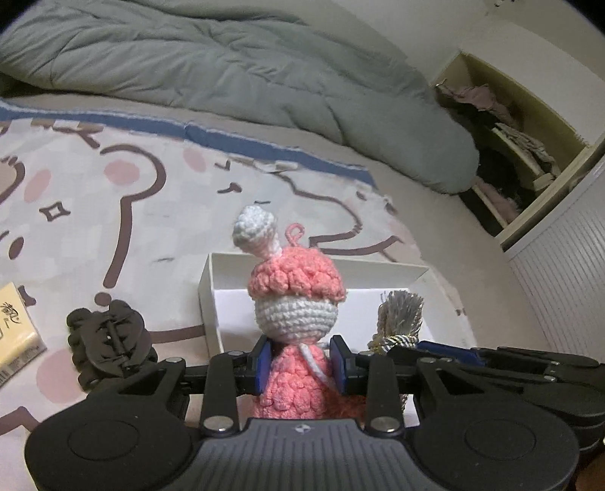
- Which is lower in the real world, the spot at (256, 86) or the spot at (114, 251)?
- the spot at (114, 251)
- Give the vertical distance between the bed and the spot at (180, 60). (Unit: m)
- 0.065 meters
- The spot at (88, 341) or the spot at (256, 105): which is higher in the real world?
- the spot at (88, 341)
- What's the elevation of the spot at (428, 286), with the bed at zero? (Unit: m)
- 0.037 meters
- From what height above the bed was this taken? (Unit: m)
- 0.212 meters
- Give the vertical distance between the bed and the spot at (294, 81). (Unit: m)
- 0.087 meters
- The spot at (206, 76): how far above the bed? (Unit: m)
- 0.045 meters
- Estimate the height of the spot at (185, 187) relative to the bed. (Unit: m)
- 0.000 meters
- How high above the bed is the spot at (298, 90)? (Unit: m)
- 0.073 meters
